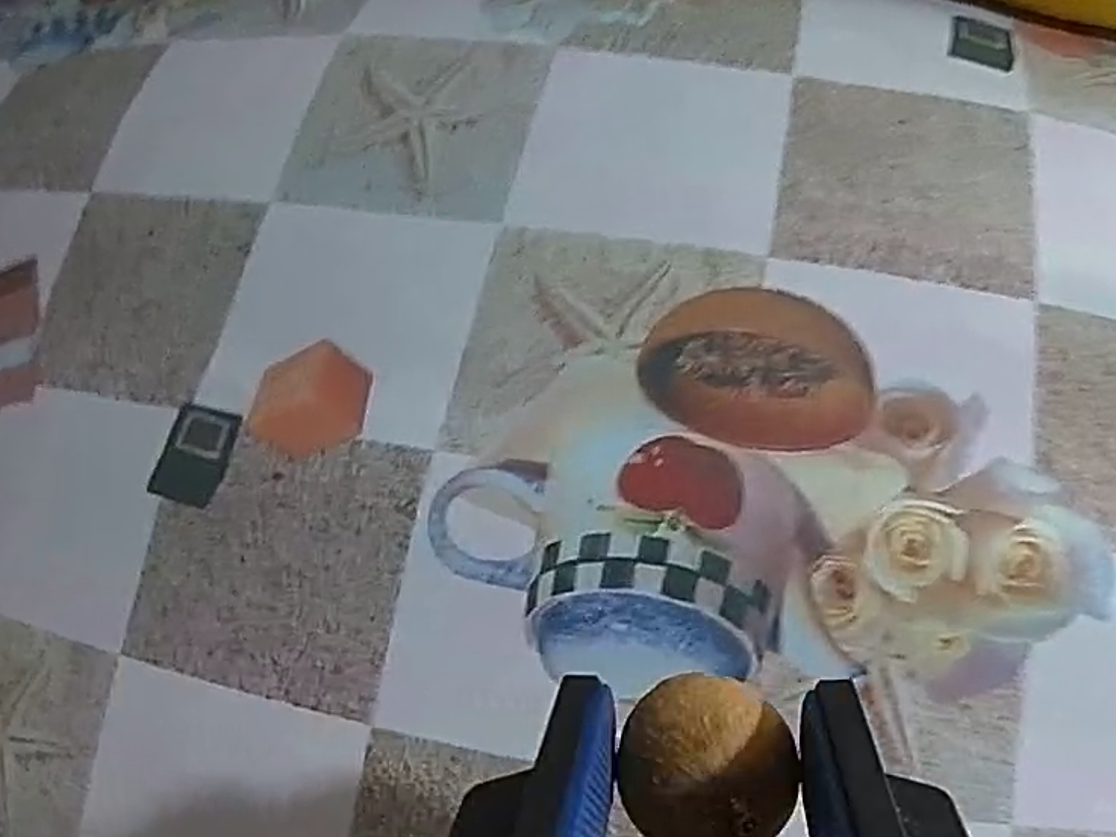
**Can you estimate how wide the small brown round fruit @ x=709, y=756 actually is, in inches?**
1.0 inches

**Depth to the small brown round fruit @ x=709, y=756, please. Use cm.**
11.4 centimeters

